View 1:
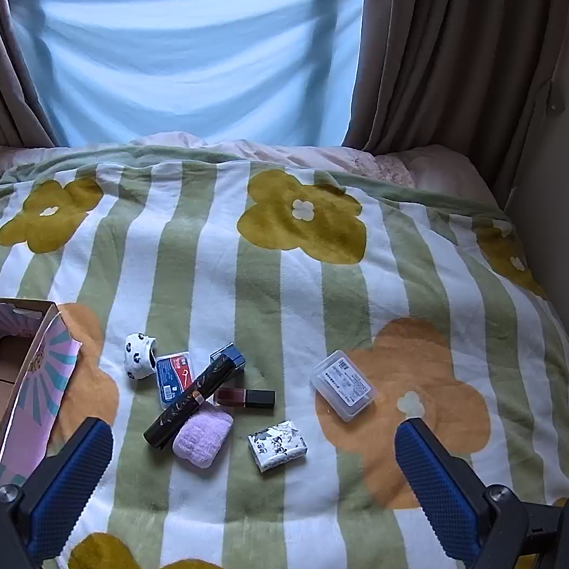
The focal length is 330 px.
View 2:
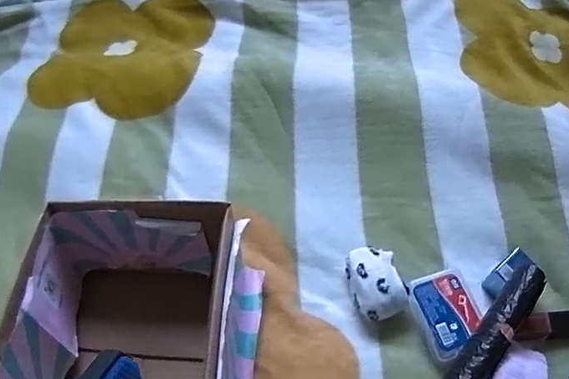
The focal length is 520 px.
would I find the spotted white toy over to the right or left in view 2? right
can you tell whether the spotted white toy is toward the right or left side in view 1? left
